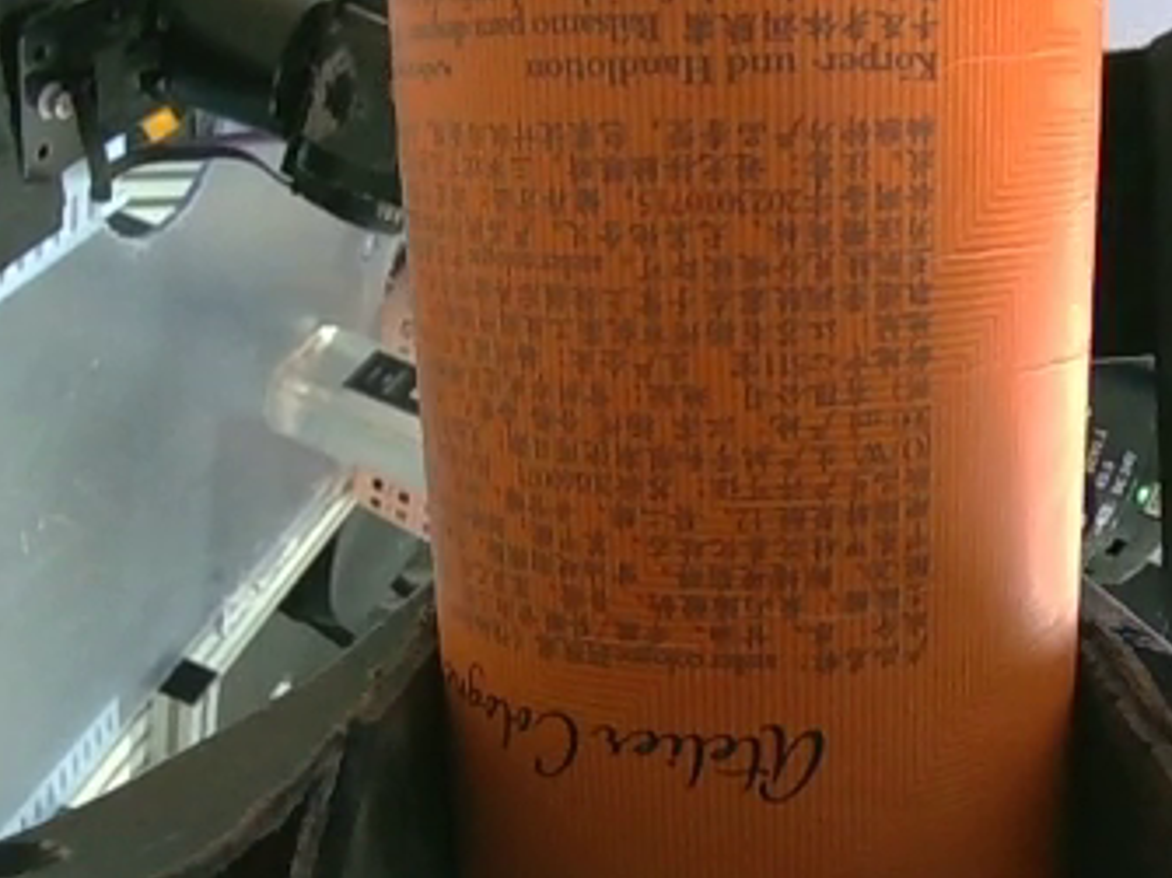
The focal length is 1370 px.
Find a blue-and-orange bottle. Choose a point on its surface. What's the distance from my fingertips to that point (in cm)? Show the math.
Where the fingertips would meet: pixel (772, 595), depth ≈ 14.9 cm
Blue-and-orange bottle: pixel (746, 278), depth ≈ 8.5 cm
Ahead = object depth - fingertip depth = 8.5 - 14.9 = -6.4 cm
Right of the fingertips ≈ -0.2 cm
Down from the fingertips ≈ -2.8 cm
Straight-line distance = sqrt(ahead^2 + right^2 + down^2) = sqrt((-6.4)^2 + (-0.2)^2 + (-2.8)^2) = 7.0 cm
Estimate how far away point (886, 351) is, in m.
0.088
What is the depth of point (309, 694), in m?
0.105
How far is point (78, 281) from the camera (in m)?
0.579
